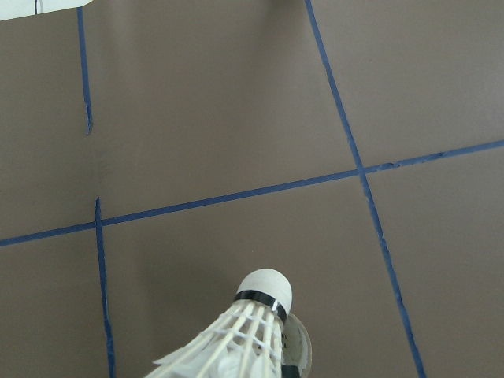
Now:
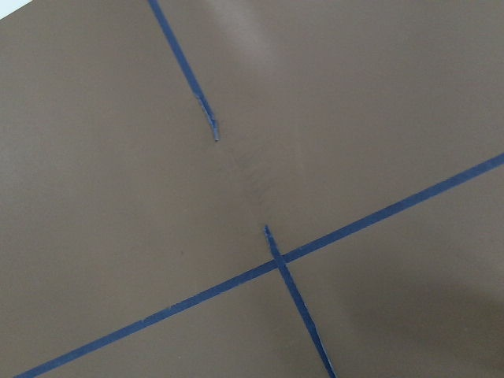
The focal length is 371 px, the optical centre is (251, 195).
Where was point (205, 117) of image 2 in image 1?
[86, 118]
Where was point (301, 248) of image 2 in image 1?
[116, 218]
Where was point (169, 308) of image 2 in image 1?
[9, 239]
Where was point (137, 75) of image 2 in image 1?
[53, 82]
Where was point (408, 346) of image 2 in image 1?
[164, 303]
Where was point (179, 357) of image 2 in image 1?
[1, 276]
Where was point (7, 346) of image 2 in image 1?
out of view
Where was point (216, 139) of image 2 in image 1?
[87, 134]
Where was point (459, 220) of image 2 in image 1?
[223, 224]
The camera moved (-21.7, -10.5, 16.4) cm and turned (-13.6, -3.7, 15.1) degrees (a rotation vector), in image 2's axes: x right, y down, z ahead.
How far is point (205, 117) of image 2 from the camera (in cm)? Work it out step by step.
Same point in image 1: (86, 118)
Lens distortion: small
With the camera's turn undone = (86, 118) rotated by (13.6, 3.7, -15.1) degrees = (78, 71)
Disparity in x = 78 - 205 = -127 px
Pixels from centre = 78 - 251 = -173 px
Depth = (focal length × move right - pixels from centre × move ahead) / disparity = (371 × (-21.7) - (-173) × 16.4) / (-127) = (-8050.7 - (-2837.2)) / (-127) = -5213.5 / (-127) = 41.1 cm
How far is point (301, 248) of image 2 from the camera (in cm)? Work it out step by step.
Same point in image 1: (116, 218)
Lens distortion: small
With the camera's turn undone = (116, 218) rotated by (13.6, 3.7, -15.1) degrees = (141, 162)
Disparity in x = 141 - 301 = -160 px
Pixels from centre = 141 - 251 = -110 px
Depth = (focal length × move right - pixels from centre × move ahead) / disparity = (371 × (-21.7) - (-110) × 16.4) / (-160) = (-8050.7 - (-1804)) / (-160) = -6246.7 / (-160) = 39.0 cm
